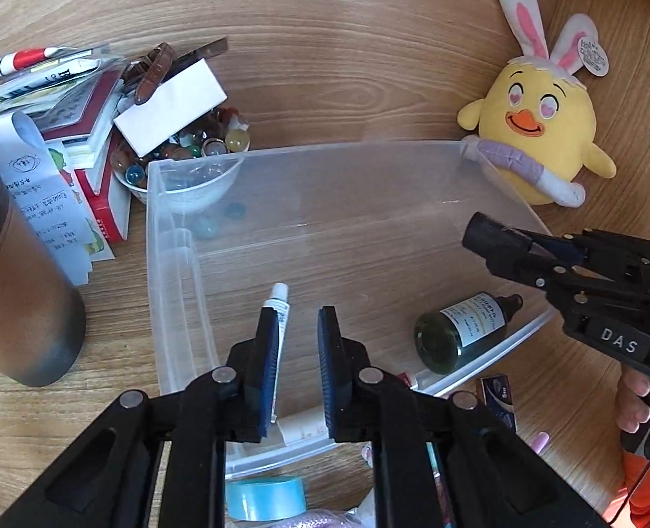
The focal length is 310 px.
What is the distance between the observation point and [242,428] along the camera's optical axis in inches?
2.60

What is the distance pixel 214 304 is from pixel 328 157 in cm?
12.3

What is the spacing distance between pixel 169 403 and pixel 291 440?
3.39 inches

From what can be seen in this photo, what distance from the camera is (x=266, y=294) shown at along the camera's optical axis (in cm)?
20.4

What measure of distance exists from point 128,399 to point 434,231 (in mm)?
263

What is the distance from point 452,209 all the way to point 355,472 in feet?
0.79

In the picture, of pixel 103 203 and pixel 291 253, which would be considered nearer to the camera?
pixel 103 203

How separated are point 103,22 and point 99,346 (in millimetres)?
242

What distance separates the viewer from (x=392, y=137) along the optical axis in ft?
1.13

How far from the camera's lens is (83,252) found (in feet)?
0.57

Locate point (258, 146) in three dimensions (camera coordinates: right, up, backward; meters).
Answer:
(-0.066, 0.118, -0.286)

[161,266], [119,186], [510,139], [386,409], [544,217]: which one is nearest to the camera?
[386,409]

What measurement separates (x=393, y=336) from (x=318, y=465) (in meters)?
0.10

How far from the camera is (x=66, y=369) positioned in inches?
5.23

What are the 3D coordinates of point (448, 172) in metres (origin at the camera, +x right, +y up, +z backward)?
(0.114, 0.082, -0.257)

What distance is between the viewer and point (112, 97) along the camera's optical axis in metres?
0.14

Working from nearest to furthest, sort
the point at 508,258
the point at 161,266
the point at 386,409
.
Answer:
the point at 386,409 < the point at 161,266 < the point at 508,258

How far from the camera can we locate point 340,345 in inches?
3.64

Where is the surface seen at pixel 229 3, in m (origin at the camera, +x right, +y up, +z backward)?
(-0.071, 0.202, -0.165)

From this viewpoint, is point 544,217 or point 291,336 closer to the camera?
point 291,336

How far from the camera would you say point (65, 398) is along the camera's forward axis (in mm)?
127

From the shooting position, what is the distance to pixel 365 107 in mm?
297

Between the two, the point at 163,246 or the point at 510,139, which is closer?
the point at 163,246
